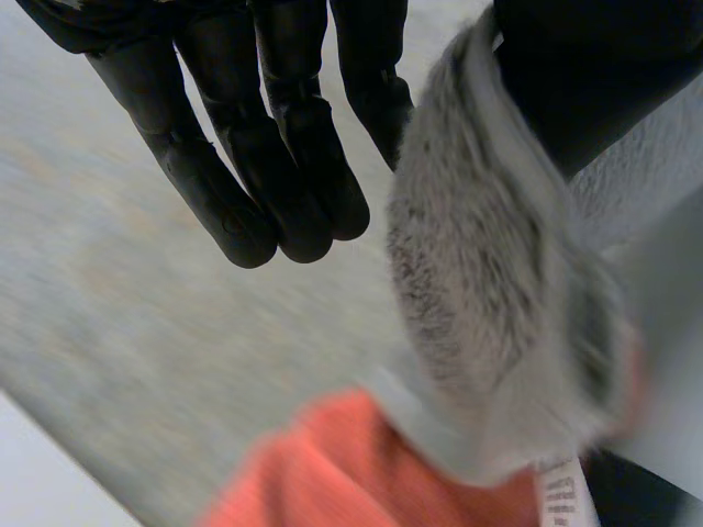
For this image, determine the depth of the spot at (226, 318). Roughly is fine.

About 58 centimetres.

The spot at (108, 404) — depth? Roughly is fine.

The spot at (108, 404) sits about 55 centimetres away.

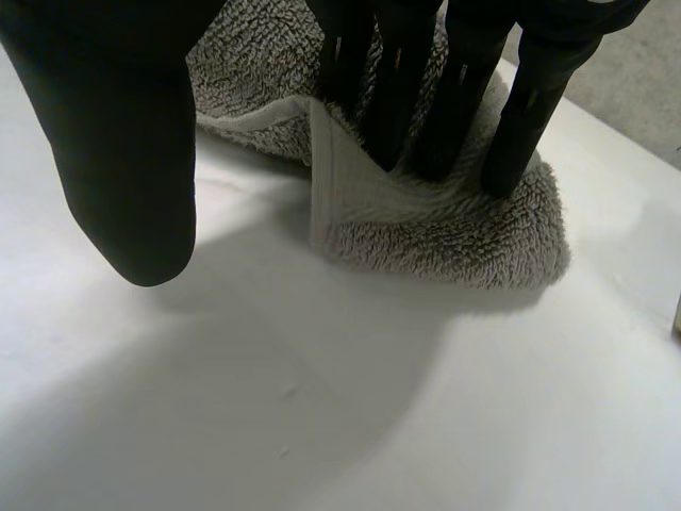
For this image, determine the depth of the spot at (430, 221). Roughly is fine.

About 17 centimetres.

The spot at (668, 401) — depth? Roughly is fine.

The spot at (668, 401) sits about 17 centimetres away.

